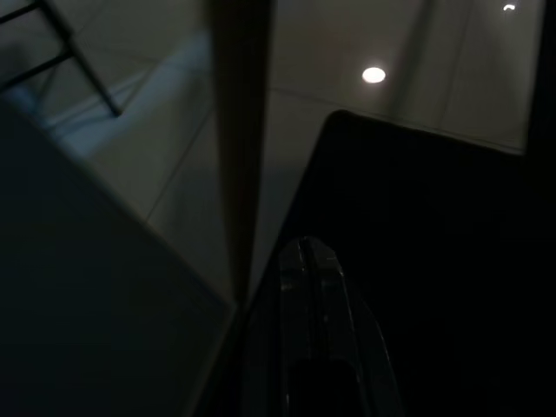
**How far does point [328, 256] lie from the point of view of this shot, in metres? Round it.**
0.09 metres

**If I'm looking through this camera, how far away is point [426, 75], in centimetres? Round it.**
97 centimetres

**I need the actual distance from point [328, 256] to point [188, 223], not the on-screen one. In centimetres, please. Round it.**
79 centimetres

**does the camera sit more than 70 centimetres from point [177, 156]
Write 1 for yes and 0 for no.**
1

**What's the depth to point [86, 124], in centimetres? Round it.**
102 centimetres

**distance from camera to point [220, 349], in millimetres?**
636 millimetres

